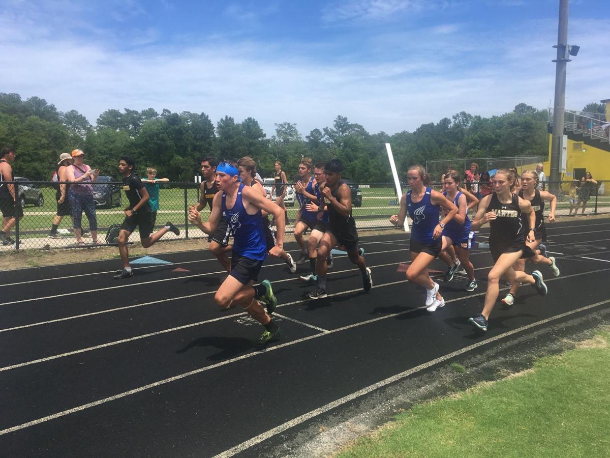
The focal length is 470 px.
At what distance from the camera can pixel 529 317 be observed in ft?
20.0

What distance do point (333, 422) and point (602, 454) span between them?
5.68ft

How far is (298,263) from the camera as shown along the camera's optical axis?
31.3ft

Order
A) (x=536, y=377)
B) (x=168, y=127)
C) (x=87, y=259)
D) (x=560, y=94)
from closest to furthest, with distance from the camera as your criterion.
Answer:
(x=536, y=377) → (x=87, y=259) → (x=560, y=94) → (x=168, y=127)

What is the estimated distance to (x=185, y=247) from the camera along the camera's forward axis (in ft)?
39.1

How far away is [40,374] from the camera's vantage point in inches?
171

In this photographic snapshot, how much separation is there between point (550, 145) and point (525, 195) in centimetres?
3202

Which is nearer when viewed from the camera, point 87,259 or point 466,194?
point 466,194

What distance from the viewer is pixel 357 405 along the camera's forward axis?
3730 millimetres

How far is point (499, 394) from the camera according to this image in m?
3.84

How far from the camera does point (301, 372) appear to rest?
172 inches

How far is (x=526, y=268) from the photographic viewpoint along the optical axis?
9.43 metres

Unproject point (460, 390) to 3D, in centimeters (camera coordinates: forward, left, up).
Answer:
(396, -131, -135)

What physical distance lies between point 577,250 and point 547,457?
10.4 m

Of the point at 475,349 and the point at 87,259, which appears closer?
the point at 475,349

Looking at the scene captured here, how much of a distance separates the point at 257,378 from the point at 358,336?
1.52 m

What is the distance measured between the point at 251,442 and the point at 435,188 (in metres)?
16.2

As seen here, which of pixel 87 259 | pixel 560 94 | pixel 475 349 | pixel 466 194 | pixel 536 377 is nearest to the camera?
pixel 536 377

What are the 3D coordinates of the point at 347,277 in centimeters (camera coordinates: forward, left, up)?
(845, -76, -87)

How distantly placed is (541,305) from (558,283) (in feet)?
5.57

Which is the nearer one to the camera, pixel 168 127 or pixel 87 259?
pixel 87 259

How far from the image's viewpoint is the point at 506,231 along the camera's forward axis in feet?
18.0

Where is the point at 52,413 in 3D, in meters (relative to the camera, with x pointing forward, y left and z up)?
(3.64, 1.95, -1.42)
